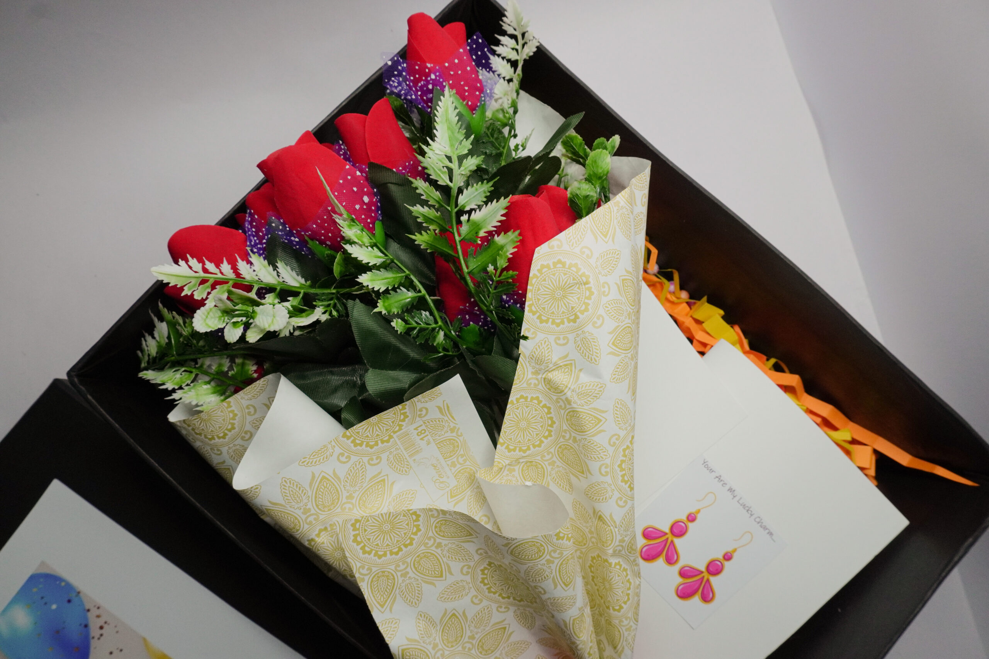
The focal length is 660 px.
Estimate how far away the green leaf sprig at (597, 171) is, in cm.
38.5
